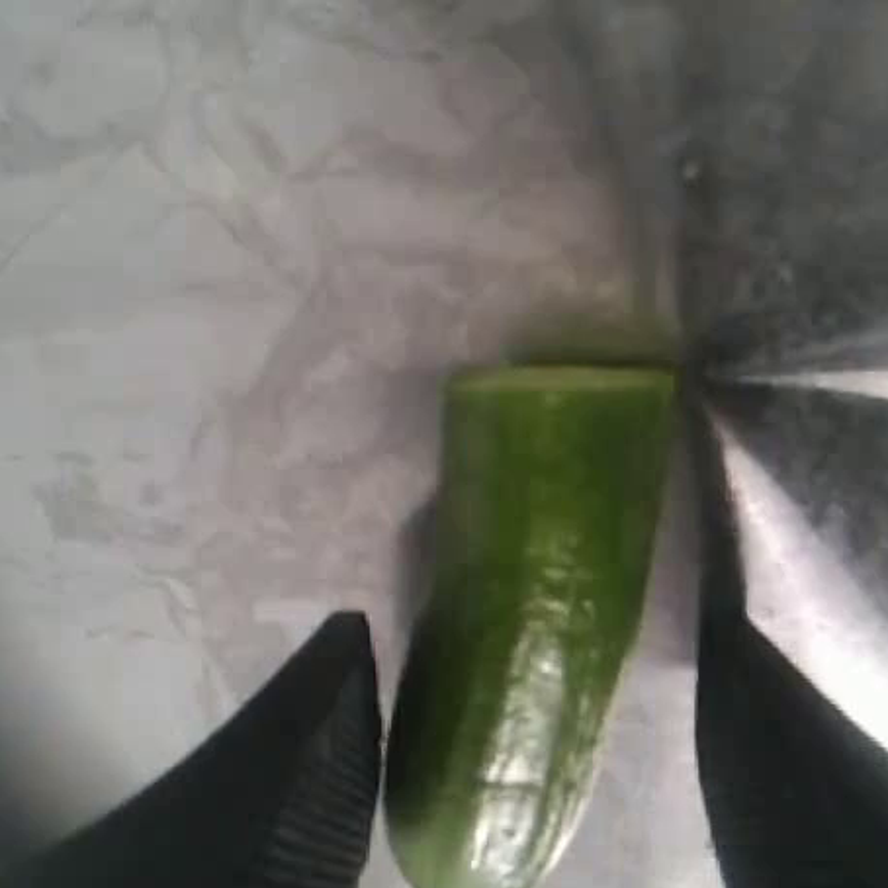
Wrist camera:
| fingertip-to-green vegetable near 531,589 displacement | Left 0 centimetres, up 2 centimetres, back 1 centimetre. |
